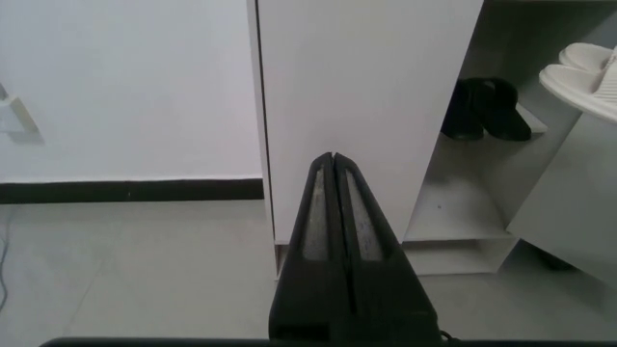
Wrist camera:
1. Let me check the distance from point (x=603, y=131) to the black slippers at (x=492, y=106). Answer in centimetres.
16.6 centimetres
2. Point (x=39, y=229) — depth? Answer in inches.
31.7 inches
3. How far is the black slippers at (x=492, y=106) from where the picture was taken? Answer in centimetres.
58.4 centimetres
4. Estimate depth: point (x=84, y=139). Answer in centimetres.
75.3 centimetres
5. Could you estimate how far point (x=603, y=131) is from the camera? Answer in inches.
18.3 inches
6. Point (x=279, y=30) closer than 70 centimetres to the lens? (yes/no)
yes
